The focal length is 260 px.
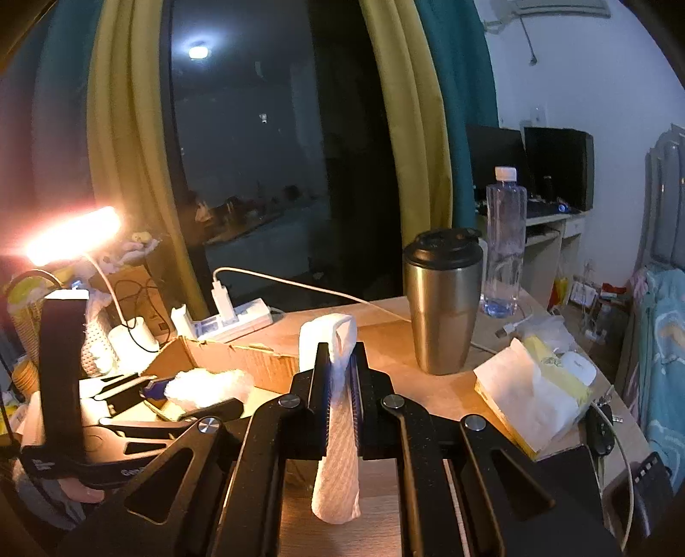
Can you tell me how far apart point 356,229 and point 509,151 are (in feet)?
3.342

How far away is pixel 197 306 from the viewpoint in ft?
1.945

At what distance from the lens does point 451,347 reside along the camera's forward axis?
276mm

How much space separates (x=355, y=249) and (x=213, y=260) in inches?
19.14

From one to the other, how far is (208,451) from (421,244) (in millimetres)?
258

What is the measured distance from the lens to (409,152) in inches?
28.62

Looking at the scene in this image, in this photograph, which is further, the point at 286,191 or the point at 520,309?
the point at 286,191

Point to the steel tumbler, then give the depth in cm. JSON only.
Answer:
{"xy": [442, 300], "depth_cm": 24.9}

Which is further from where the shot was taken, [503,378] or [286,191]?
[286,191]

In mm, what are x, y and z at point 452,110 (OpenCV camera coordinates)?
(389, -578, 705)

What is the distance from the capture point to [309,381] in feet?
0.309

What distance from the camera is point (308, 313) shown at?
496 millimetres

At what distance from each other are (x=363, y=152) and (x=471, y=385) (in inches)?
30.73

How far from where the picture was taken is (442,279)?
0.238 metres

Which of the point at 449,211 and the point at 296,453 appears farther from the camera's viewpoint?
the point at 449,211

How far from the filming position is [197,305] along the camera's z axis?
1.943ft

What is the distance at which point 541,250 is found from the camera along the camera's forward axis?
1.052m

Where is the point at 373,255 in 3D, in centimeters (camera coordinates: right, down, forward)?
(12.9, -9.0, 96.0)
